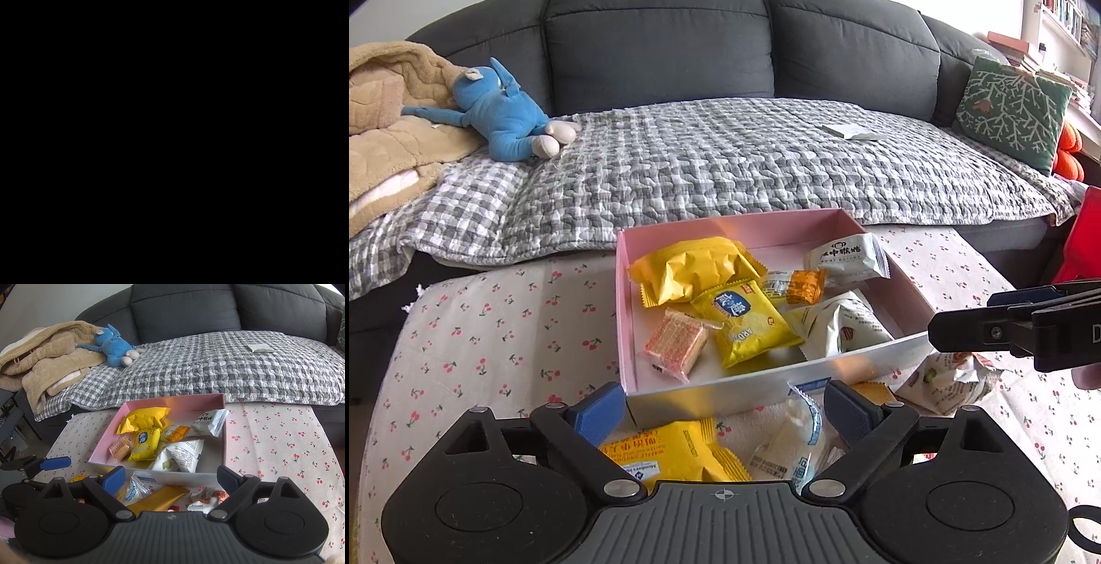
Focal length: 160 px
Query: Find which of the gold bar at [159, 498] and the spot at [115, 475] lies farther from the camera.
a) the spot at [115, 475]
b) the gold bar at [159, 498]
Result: b
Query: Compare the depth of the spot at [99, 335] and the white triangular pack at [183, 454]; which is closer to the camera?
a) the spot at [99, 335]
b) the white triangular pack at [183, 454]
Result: b
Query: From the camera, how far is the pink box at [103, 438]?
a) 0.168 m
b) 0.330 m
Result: b
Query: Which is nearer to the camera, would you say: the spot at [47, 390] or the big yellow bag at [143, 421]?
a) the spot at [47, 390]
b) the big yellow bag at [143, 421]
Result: b
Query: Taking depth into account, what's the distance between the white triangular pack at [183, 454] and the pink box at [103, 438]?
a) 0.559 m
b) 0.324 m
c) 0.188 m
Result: c
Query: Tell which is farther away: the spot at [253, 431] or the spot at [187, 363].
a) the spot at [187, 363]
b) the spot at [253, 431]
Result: a
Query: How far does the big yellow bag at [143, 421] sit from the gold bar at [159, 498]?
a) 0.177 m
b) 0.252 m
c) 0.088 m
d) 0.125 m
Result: a
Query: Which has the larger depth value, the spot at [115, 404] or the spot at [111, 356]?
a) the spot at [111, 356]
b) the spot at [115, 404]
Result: a
